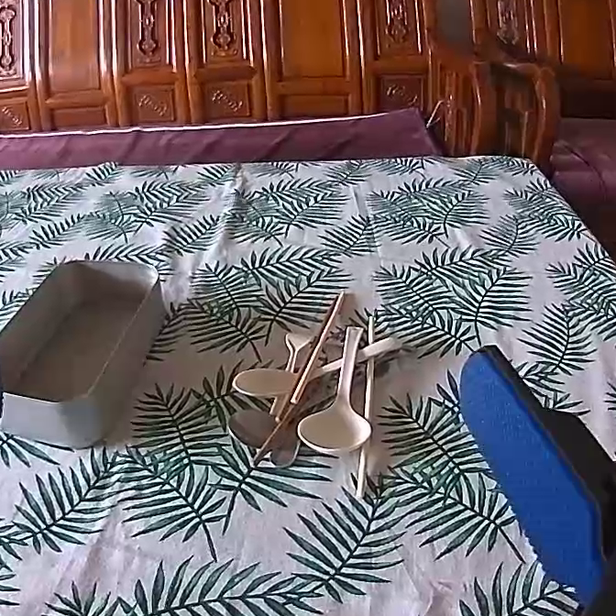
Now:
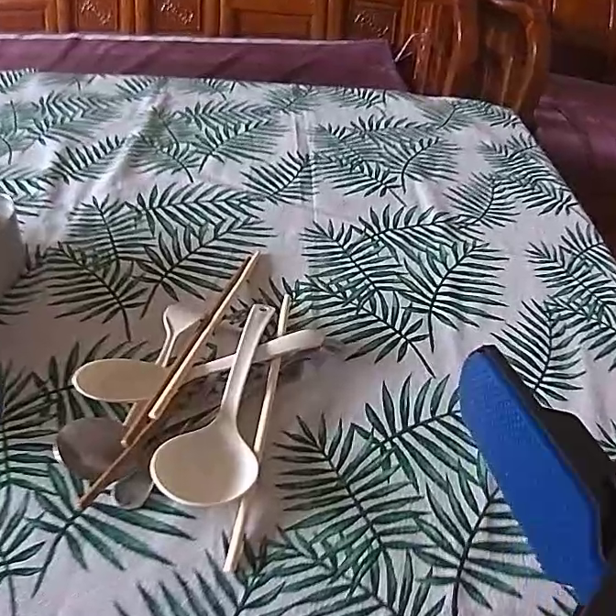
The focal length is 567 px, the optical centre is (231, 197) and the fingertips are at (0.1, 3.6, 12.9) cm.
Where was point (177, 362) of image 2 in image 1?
[301, 369]
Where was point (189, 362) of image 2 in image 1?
[310, 368]
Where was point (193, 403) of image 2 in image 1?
[317, 394]
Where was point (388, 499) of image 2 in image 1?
[461, 442]
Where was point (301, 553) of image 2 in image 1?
[406, 480]
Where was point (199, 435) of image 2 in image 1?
[325, 413]
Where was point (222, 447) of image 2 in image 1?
[343, 419]
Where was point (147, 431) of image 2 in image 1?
[290, 413]
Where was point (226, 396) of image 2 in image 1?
[340, 387]
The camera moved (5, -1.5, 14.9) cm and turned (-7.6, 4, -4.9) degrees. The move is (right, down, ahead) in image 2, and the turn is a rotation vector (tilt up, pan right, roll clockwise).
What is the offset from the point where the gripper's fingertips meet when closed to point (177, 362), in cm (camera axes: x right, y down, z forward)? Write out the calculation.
Match in image 1: (301, 369)
Lens distortion: too large to triangulate
Depth by eye ≈ 33.0 cm
Right of the camera ≈ -3.3 cm
Down from the camera ≈ 9.9 cm
From the fingertips = (right, down, depth) − fingertips = (-3.3, 9.9, 33.0) − (0.1, 3.6, 12.9) = (-3.4, 6.3, 20.1) cm
Between the fingers? no
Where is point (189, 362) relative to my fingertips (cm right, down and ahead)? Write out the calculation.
Match in image 1: (310, 368)
Lens distortion: small
With the camera's turn undone = (310, 368) rotated by (7.6, -4, 4.9) degrees = (257, 292)
Disparity in y = 292 − 362 = -70 px
Pixels from centre = 292 − 197 = 95 px
Depth = (focal length × move down − pixels from centre × move ahead) ÷ disparity = (567 × (-1.5) − 95 × 14.9) ÷ (-70) = (-850.5 − 1415.5) ÷ (-70) = -2266 ÷ (-70) = 32.4 cm
Right of the camera ≈ -2.5 cm
Down from the camera ≈ 9.7 cm
From the fingertips = (right, down, depth) − fingertips = (-2.5, 9.7, 32.4) − (0.1, 3.6, 12.9) = (-2.6, 6.1, 19.5) cm
Between the fingers? no
